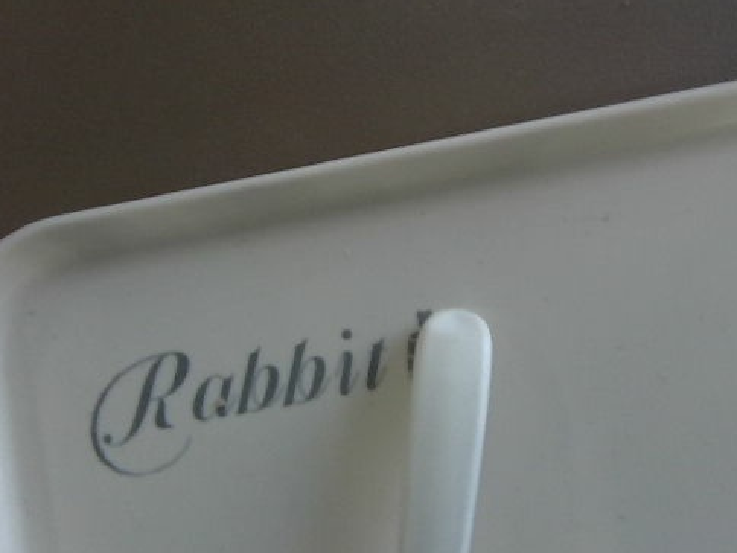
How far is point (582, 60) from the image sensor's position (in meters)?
0.170

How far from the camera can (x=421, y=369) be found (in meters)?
0.165

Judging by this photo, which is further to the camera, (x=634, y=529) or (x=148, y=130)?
(x=148, y=130)

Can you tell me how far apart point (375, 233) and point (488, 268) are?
0.093 feet

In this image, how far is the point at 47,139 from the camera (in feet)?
0.604

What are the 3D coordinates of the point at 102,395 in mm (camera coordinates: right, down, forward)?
(-64, 29, 175)

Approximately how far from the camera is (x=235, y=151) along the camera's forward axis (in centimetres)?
17.8

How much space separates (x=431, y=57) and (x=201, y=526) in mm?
127

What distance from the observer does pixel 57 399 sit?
0.176 metres

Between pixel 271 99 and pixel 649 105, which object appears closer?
pixel 649 105

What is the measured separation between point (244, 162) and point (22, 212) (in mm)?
59

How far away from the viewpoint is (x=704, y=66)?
167mm

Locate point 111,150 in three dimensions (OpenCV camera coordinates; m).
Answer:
(-0.065, -0.032, 0.182)

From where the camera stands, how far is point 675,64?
0.550 ft

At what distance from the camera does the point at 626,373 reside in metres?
0.163

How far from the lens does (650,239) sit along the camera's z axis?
0.164 m

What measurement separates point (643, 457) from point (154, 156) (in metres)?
0.140

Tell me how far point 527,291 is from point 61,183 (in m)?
0.120

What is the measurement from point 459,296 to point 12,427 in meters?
0.112

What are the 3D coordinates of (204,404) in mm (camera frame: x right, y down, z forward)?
(-39, 31, 173)

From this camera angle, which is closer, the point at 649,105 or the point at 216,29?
the point at 649,105
